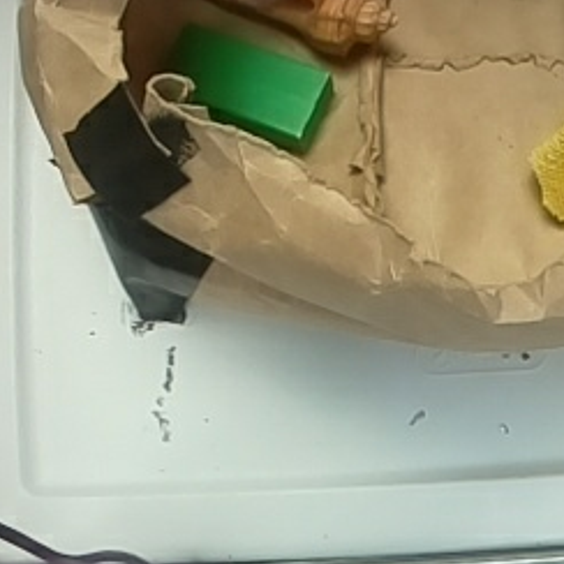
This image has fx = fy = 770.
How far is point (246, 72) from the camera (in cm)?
28.6
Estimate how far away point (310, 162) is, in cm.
29.3
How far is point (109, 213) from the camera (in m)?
0.20
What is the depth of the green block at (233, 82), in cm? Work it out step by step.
Real size ≈ 6.2 cm
Endpoints: (173, 61), (321, 113)
Apparent size = √((321 − 173)² + (113 − 61)²) = 157 px
Distance from the camera = focal length × real size ÷ apparent size = 770 × 6.2 ÷ 157 = 30.4 cm
